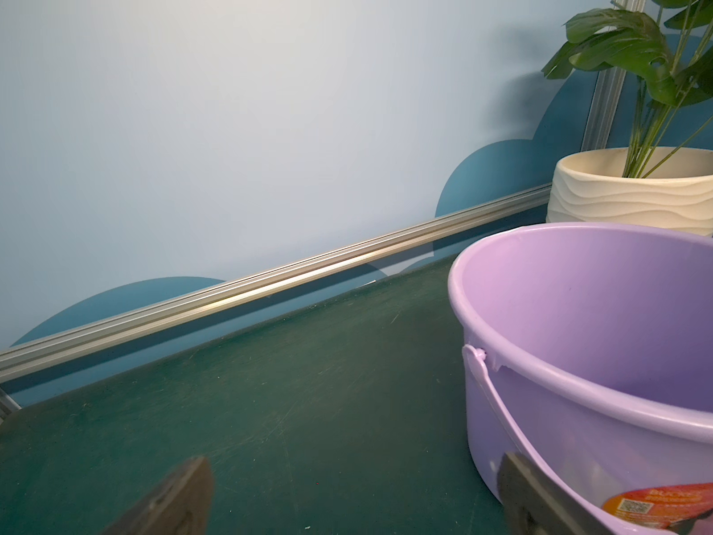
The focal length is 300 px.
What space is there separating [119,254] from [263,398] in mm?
274

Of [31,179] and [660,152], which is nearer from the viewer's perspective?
[31,179]

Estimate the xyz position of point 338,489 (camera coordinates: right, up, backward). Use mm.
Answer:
(-16, -191, -261)

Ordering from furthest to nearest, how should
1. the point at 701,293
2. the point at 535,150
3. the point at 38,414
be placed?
1. the point at 535,150
2. the point at 38,414
3. the point at 701,293

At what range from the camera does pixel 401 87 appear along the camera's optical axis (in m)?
0.476

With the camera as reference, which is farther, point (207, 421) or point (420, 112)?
point (420, 112)

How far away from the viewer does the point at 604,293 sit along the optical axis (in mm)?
261

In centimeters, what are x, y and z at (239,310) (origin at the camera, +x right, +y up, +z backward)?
(-19.0, -6.7, -47.9)

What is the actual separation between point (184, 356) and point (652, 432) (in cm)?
50.0

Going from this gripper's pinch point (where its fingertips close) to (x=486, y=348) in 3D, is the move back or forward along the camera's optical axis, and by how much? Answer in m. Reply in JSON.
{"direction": "forward", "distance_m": 0.066}

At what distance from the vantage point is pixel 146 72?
0.359 m

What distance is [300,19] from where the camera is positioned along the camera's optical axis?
39.8 centimetres

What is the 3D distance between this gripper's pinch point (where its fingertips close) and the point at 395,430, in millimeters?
240

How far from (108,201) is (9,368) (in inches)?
9.02

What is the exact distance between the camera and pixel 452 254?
0.604m

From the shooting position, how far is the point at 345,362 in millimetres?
392

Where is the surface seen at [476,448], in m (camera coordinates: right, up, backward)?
(0.100, -0.142, -0.240)

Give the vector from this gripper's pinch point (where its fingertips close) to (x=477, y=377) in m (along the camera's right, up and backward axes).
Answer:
(0.065, 0.001, -0.066)

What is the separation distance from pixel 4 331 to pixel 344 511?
49.1 cm

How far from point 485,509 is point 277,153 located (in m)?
0.457

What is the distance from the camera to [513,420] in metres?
0.153

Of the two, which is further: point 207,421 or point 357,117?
point 357,117

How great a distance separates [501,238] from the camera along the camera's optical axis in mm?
255

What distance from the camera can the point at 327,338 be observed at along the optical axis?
434mm

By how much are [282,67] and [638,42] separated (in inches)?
17.04

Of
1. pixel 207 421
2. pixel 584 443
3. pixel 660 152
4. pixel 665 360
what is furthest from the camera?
pixel 660 152

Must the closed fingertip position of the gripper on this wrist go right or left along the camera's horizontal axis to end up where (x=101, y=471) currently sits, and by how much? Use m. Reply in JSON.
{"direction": "left", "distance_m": 0.271}
